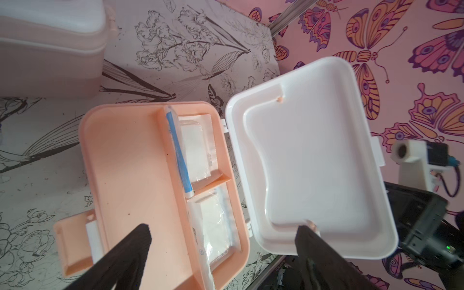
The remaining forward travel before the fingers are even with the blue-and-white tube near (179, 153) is 9 centimeters.
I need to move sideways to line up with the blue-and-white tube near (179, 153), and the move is 5 centimeters to the left.
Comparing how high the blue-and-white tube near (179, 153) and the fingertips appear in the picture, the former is higher.
